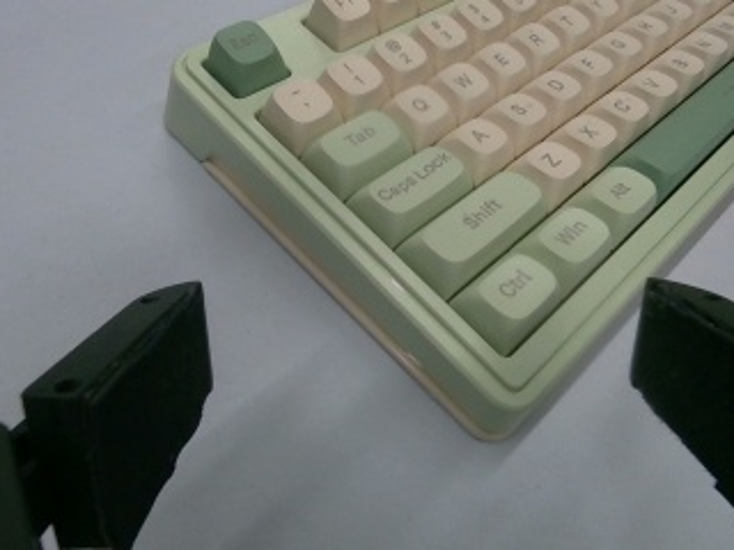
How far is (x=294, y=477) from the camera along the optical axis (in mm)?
116

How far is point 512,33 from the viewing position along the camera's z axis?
168mm

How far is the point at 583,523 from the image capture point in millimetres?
115

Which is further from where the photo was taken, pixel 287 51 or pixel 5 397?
pixel 287 51

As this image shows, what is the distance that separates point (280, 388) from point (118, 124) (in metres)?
0.116

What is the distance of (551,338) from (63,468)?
9.7 centimetres

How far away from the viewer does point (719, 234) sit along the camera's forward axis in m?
0.166

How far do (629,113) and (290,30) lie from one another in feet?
0.362

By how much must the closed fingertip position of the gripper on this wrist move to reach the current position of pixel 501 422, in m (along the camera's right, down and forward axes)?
(0.021, 0.026, 0.001)

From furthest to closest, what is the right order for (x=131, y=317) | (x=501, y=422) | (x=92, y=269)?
(x=92, y=269) → (x=501, y=422) → (x=131, y=317)

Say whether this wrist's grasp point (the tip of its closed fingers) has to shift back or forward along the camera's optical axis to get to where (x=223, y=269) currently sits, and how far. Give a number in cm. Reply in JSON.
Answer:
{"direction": "forward", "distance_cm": 3.2}

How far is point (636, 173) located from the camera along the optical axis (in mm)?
139

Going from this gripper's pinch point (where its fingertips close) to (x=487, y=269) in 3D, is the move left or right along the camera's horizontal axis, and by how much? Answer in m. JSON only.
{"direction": "right", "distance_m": 0.019}

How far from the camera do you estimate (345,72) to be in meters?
0.144

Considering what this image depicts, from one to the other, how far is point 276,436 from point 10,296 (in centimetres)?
8.4

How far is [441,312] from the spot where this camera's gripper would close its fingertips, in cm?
0.8

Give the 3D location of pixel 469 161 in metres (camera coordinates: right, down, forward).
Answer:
(0.028, -0.031, 0.136)

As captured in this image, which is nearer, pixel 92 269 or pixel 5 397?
pixel 5 397

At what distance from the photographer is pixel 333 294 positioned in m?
0.141

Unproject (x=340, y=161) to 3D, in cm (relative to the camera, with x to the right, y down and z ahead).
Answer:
(-0.7, -2.9, 12.9)

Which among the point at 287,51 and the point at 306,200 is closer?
the point at 306,200

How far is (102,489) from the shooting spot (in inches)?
2.41

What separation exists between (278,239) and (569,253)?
0.267ft

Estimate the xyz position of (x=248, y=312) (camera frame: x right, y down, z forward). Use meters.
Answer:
(-0.033, 0.010, 0.139)

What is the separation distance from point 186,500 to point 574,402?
0.099m

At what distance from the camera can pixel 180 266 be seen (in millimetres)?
145

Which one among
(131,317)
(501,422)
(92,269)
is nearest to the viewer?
(131,317)
